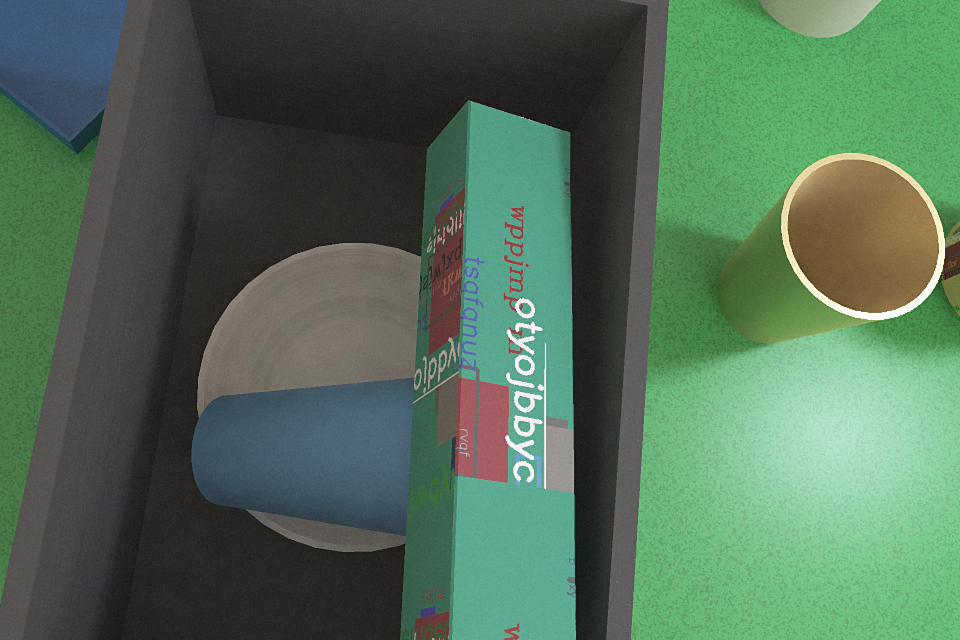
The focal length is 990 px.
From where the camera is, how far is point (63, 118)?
0.514 m

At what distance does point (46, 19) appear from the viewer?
0.525m

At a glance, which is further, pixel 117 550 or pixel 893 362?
pixel 893 362

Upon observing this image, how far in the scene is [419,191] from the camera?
1.752 feet

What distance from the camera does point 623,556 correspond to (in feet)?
1.106

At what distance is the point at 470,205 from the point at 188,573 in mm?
236

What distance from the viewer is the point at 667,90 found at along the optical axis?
1.884ft

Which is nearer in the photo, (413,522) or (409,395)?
(413,522)

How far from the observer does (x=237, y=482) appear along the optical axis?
0.411m

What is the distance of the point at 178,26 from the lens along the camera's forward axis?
406 mm

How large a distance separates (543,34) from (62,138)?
0.255 m

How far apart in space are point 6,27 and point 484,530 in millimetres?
387

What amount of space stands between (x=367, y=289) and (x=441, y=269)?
0.442 feet

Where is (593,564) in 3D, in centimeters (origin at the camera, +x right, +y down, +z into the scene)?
(4.1, 8.8, 35.8)

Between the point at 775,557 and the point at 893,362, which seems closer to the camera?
the point at 775,557

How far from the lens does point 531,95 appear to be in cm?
47.0

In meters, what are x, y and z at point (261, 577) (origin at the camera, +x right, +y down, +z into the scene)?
(-0.105, 0.123, 0.477)
